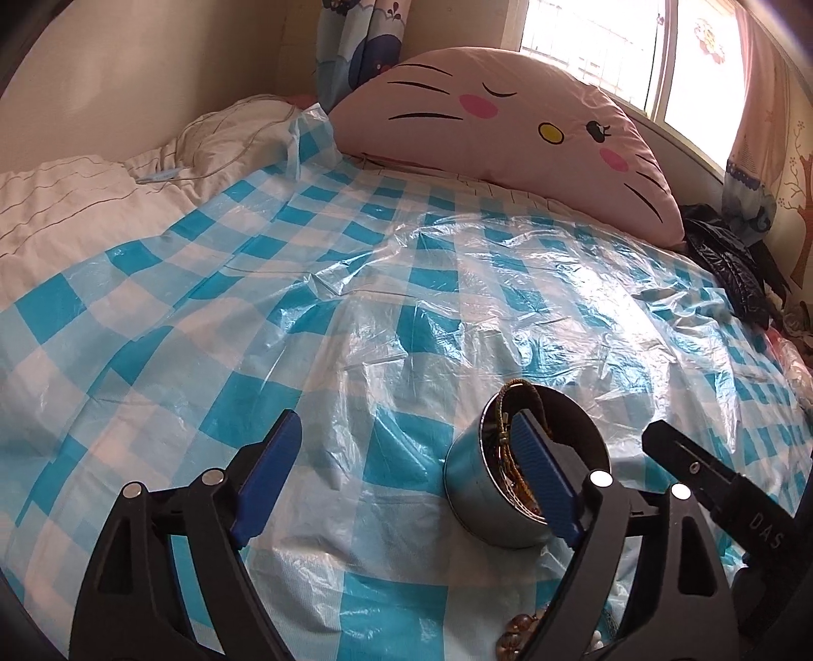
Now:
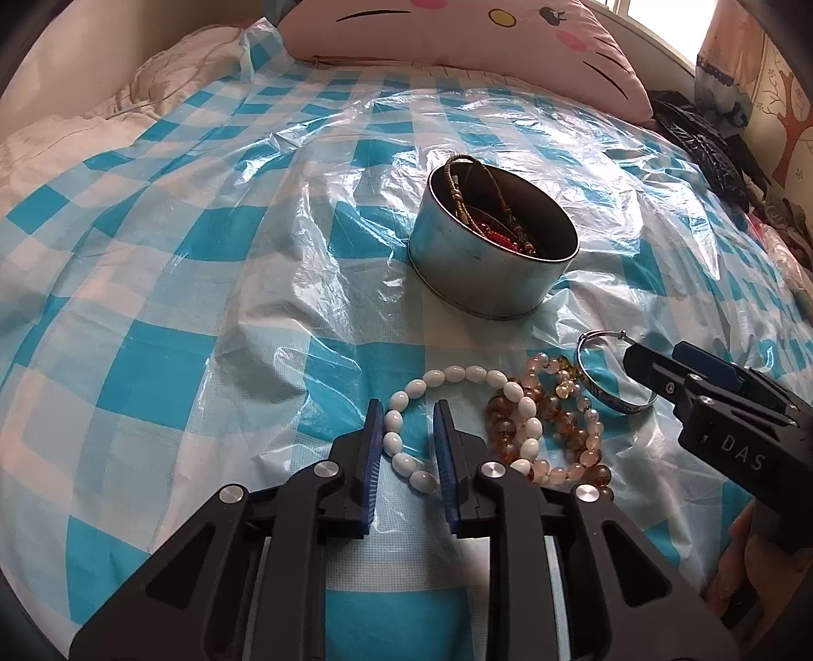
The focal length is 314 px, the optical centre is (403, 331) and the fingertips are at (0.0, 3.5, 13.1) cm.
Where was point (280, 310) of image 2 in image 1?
[315, 544]
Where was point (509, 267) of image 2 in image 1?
[531, 526]
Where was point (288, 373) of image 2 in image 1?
[324, 612]
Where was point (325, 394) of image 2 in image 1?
[359, 631]
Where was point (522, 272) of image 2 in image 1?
[540, 530]
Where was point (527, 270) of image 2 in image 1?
[544, 530]
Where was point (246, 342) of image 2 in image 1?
[281, 573]
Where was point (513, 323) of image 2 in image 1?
[530, 553]
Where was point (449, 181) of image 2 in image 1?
[499, 420]
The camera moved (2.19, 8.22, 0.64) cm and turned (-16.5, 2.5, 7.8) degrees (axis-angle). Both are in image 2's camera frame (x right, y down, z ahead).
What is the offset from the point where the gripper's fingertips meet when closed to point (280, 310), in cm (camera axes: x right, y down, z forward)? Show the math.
Match in image 1: (315, 544)
Lens distortion: too large to triangulate
Depth by eye ~ 14.4 cm
Right of the camera ~ -6.0 cm
Down from the camera ~ -1.0 cm
Offset = (right, down, depth) - fingertips = (-6.0, -1.0, 14.4) - (0.0, 3.5, 13.1) = (-6.0, -4.5, 1.3) cm
Would the fingertips close on that exact spot? no
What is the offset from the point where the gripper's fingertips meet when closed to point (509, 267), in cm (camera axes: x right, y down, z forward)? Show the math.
Match in image 1: (531, 526)
Lens distortion: too large to triangulate
Depth by eye ~ 14.3 cm
Right of the camera ~ 5.1 cm
Down from the camera ~ -3.1 cm
Offset = (right, down, depth) - fingertips = (5.1, -3.1, 14.3) - (0.0, 3.5, 13.1) = (5.1, -6.6, 1.2) cm
Would the fingertips close on that exact spot? no
